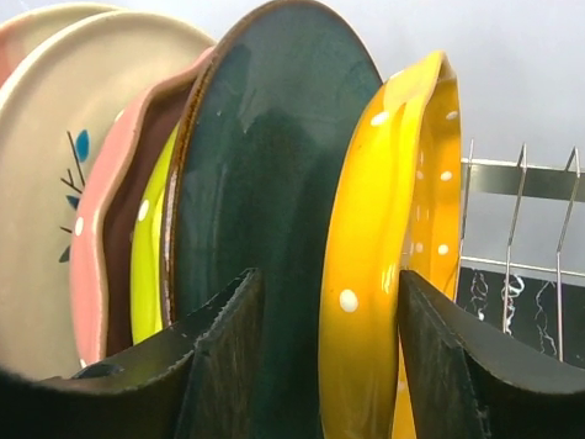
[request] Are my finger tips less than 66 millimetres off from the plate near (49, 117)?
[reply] no
